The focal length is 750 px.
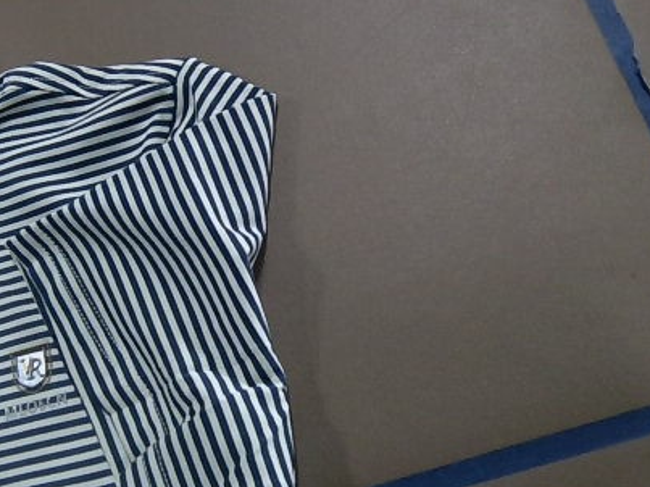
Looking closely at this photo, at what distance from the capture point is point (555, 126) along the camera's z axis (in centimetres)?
32.4

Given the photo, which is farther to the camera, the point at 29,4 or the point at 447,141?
the point at 29,4

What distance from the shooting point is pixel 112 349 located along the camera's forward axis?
327 millimetres

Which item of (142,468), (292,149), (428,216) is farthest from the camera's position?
(292,149)

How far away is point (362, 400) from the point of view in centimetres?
30.7

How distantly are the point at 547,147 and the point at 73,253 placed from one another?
218 mm

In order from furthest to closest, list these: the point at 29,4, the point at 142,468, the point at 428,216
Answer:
the point at 29,4 > the point at 428,216 > the point at 142,468

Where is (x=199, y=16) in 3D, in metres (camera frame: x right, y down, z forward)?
(-0.064, -0.115, 0.375)

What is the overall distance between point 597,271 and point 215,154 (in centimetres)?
16.8

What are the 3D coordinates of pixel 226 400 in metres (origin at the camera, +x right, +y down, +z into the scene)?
(-0.040, 0.063, 0.296)

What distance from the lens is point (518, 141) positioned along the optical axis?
325 millimetres

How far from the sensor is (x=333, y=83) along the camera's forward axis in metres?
0.350

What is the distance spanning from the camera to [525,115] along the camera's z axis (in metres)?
0.328

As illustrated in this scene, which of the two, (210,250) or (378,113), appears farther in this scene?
(378,113)

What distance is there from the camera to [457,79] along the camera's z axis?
0.338 m

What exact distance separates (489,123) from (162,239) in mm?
152

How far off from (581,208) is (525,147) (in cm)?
3.5

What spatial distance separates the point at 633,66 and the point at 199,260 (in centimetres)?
20.0

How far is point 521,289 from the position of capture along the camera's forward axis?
308 mm

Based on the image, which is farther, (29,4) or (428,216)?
(29,4)

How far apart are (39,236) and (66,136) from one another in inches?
2.04

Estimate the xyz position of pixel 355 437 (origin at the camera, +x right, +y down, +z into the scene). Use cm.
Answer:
(1.2, 7.9, 30.3)

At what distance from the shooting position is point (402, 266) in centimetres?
31.9
